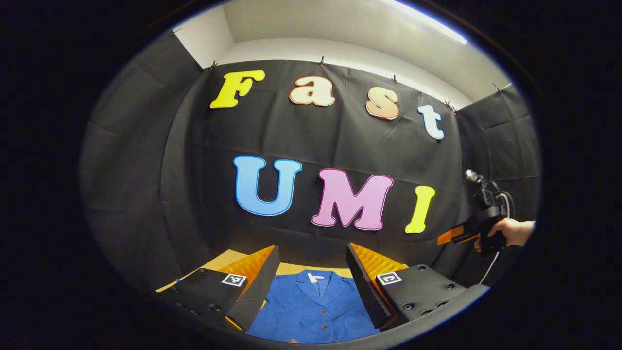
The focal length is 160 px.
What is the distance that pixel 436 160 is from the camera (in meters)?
0.675

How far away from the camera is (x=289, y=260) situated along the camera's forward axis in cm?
72.9

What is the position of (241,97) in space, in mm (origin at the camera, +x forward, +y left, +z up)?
(668, 372, 501)

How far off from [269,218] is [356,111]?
72.5cm

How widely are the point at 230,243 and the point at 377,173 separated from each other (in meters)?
0.877

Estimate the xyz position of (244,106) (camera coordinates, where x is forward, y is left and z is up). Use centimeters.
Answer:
(67.4, 34.4, 43.3)

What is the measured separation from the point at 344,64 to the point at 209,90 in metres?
0.840

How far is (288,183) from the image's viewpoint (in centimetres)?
70.9

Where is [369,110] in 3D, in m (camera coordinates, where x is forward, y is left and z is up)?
(0.662, -0.291, 0.391)

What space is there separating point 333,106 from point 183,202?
989 mm

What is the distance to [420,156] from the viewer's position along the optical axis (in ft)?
2.225

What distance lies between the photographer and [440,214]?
2.312 feet

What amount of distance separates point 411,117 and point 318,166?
628 mm

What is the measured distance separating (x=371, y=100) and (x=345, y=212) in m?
0.654

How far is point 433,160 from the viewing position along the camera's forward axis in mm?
676

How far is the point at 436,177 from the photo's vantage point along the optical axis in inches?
26.82

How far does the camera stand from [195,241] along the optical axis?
661 millimetres

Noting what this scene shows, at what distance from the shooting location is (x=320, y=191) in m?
0.727
